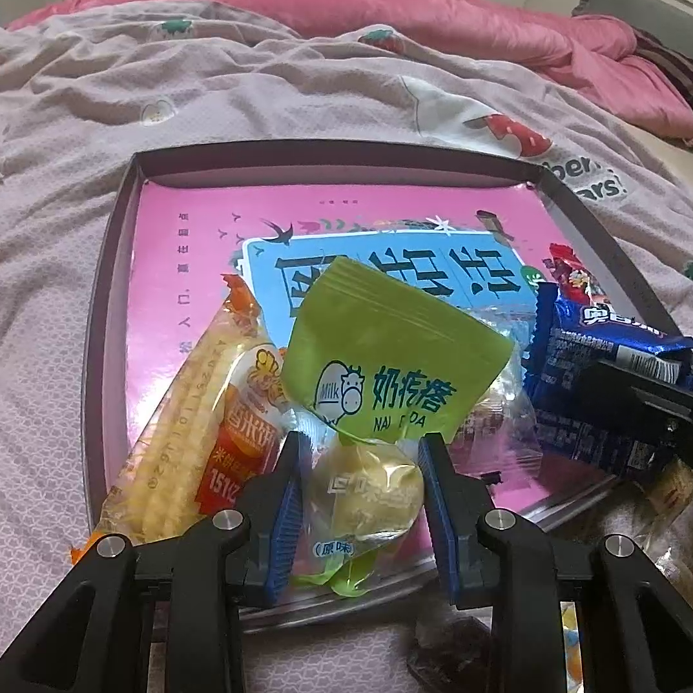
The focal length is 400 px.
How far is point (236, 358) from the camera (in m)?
0.11
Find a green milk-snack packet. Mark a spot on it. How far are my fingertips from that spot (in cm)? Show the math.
Where the fingertips would meet: pixel (367, 444), depth ≈ 13.1 cm
Green milk-snack packet: pixel (385, 360), depth ≈ 9.8 cm
Forward = object depth - fingertip depth = 9.8 - 13.1 = -3.3 cm
Right of the fingertips ≈ 0.4 cm
Down from the fingertips ≈ -3.0 cm
Total distance = √(forward² + right² + down²) = √((-3.3)² + 0.4² + (-3.0)²) = 4.5 cm
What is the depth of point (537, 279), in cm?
23.2
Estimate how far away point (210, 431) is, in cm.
9.6
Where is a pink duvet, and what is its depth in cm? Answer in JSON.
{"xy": [582, 51], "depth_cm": 72.4}
